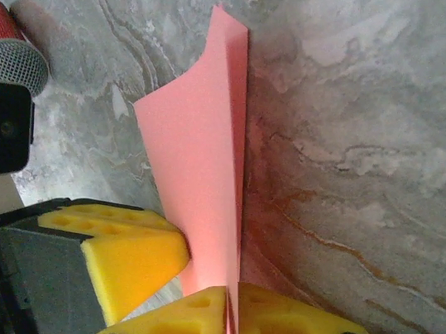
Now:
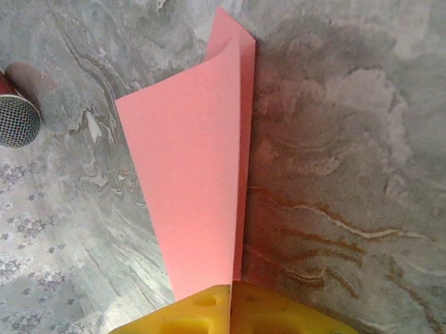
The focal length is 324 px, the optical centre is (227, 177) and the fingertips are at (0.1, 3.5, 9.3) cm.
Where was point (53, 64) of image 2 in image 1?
[76, 19]
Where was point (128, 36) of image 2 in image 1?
[194, 20]
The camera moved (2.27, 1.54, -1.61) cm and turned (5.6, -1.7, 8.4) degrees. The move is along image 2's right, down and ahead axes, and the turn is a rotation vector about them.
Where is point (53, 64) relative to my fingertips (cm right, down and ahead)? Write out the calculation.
Match in image 1: (76, 19)
Lens distortion: small
With the camera's turn undone = (76, 19) rotated by (-5.6, 1.7, -8.4) degrees = (75, 80)
Parallax in x = 75 - 53 = 22 px
Pixels from centre = 75 - 227 = -152 px
Depth = (focal length · move right - pixels from centre · move ahead) / parallax = (324 · 2.27 - (-152) · (-1.61)) / 22 = (735.48 - 244.72) / 22 = 490.76 / 22 = 22.3 cm
Right of the camera ≈ -12.1 cm
Down from the camera ≈ -7.9 cm
From the fingertips = (right, down, depth) - fingertips = (-12.1, -7.9, 22.3) - (0.1, 3.5, 9.3) = (-12.2, -11.4, 13.0) cm
Is that point where the fingertips would close? no
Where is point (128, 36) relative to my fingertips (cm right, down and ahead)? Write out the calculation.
Match in image 1: (194, 20)
Lens distortion: small
With the camera's turn undone = (194, 20) rotated by (-5.6, 1.7, -8.4) degrees = (185, 63)
Parallax in x = 185 - 128 = 57 px
Pixels from centre = 185 - 227 = -42 px
Depth = (focal length · move right - pixels from centre · move ahead) / parallax = (324 · 2.27 - (-42) · (-1.61)) / 57 = (735.48 - 67.62) / 57 = 667.86 / 57 = 11.7 cm
Right of the camera = (x - centre x) · depth / focal length = (128 - 227) · 11.7 / 324 = -3.6 cm
Down from the camera = (y - centre y) · depth / focal length = (36 - 177) · 11.7 / 324 = -5.1 cm
From the fingertips = (right, down, depth) - fingertips = (-3.6, -5.1, 11.7) - (0.1, 3.5, 9.3) = (-3.7, -8.6, 2.4) cm
Is that point where the fingertips would close? no
